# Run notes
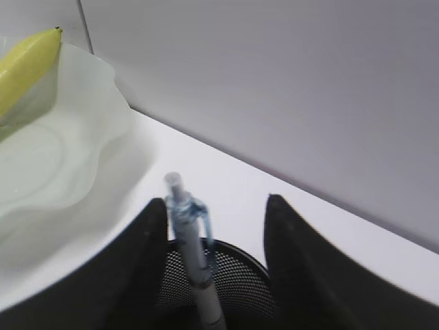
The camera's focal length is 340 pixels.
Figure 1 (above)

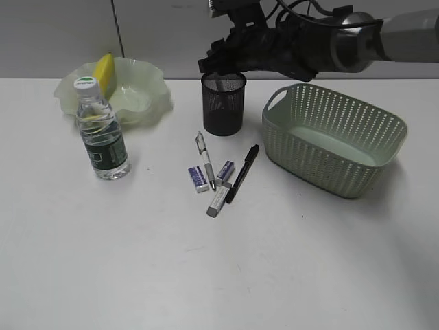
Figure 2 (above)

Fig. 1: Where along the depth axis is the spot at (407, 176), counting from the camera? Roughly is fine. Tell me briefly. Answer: The camera is 24 centimeters from the spot at (407, 176).
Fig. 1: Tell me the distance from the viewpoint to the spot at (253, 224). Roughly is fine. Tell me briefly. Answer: I'd say 27 centimeters.
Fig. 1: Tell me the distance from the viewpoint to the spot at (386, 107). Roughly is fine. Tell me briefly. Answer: It's roughly 21 centimeters from the lens.
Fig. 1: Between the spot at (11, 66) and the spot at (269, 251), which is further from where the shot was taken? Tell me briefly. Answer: That's the spot at (11, 66).
